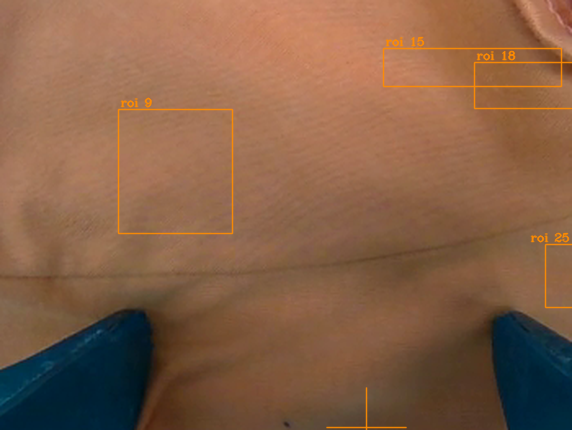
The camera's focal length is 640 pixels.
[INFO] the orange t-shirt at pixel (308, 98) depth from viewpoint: 13.9 centimeters.
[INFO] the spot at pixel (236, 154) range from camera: 14.0 centimeters.
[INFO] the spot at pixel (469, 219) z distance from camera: 13.5 centimeters.
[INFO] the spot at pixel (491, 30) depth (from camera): 12.4 centimeters.
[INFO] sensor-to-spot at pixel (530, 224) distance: 13.3 centimeters.
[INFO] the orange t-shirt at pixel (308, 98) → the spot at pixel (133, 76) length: 3.7 centimeters.
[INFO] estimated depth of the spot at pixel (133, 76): 14.1 centimeters.
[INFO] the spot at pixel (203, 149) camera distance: 14.1 centimeters.
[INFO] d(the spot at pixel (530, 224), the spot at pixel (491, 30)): 4.1 centimeters.
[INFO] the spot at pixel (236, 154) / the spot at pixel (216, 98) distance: 1.2 centimeters.
